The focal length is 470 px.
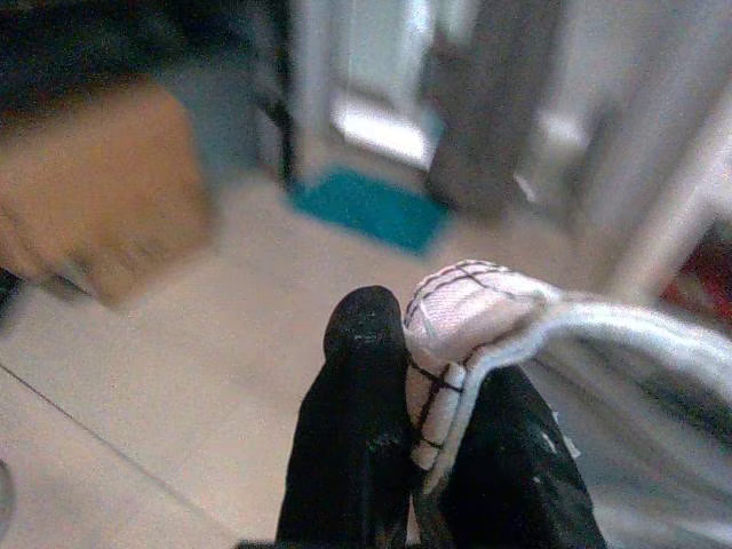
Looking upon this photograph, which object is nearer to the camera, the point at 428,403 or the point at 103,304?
the point at 428,403

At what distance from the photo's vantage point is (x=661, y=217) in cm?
94.4

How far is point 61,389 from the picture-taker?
0.896 meters

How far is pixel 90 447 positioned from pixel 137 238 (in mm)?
422

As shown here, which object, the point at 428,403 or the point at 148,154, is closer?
the point at 428,403

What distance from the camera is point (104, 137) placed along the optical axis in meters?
0.869

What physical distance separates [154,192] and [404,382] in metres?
1.054

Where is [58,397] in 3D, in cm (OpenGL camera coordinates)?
(-60.3, -24.0, -88.6)

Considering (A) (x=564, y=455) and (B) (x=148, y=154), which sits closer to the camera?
(A) (x=564, y=455)

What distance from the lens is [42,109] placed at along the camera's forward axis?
2.930ft

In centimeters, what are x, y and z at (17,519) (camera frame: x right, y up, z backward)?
(-57.7, -40.2, -75.4)

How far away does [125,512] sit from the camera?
77.4 cm

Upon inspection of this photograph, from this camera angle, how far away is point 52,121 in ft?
2.870

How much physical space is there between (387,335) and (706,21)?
4.049 feet

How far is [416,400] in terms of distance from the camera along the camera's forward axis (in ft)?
0.200

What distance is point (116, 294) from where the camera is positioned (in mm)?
1010

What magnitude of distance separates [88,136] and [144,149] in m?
0.099

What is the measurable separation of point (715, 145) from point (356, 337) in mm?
1029

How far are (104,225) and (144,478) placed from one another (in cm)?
48.6

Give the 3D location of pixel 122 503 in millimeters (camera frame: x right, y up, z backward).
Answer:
(-424, -392, -783)

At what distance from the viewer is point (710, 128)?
2.788 ft
